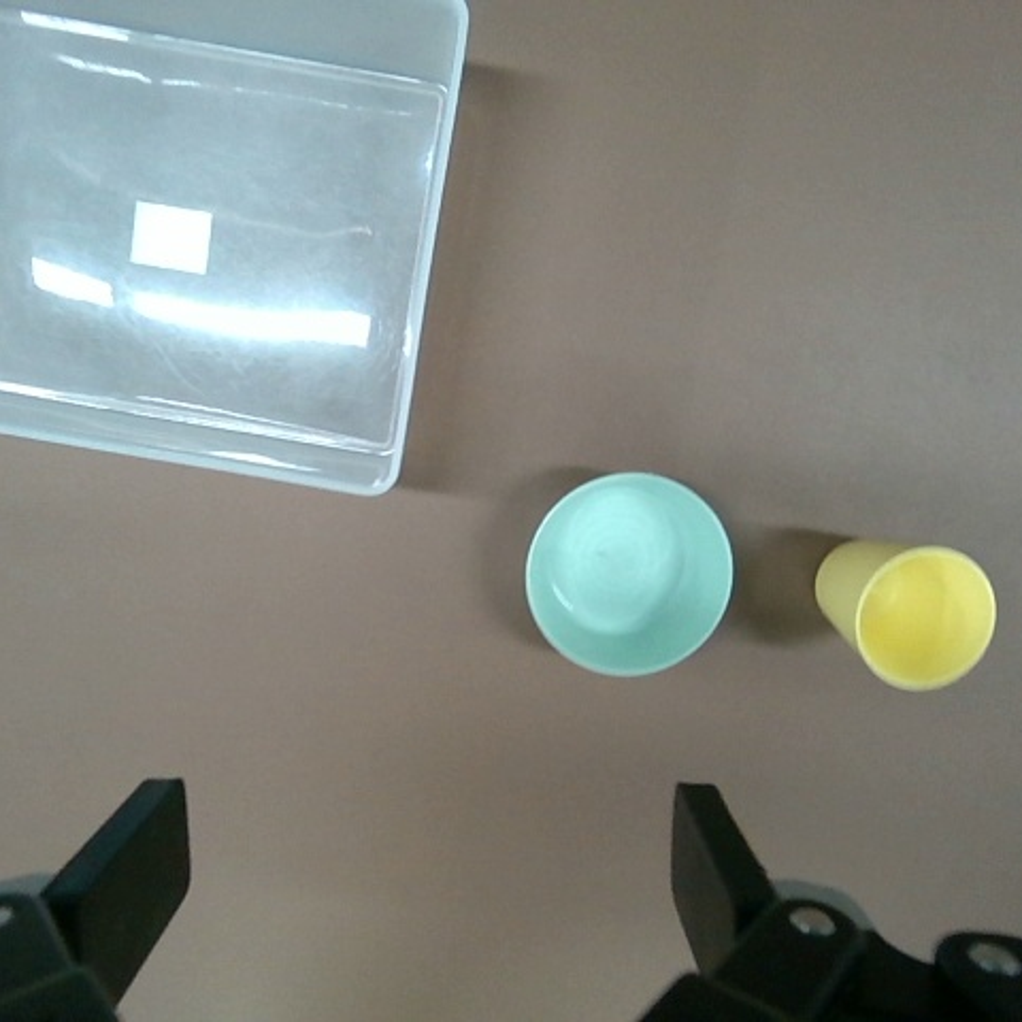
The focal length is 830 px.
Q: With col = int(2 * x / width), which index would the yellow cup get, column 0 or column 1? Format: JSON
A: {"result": "column 1"}
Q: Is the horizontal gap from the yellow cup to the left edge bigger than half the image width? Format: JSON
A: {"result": "yes"}
